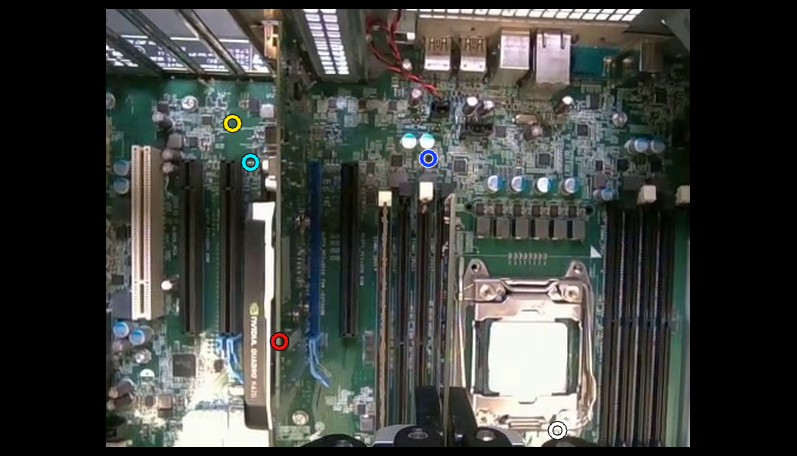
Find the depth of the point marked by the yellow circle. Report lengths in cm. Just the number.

24.7

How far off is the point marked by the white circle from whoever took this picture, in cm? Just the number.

24.5

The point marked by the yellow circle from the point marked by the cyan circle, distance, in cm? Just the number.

2.2

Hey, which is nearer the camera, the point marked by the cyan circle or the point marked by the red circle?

point marked by the red circle

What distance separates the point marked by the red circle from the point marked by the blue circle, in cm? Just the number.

12.5

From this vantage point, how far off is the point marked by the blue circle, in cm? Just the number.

25.0

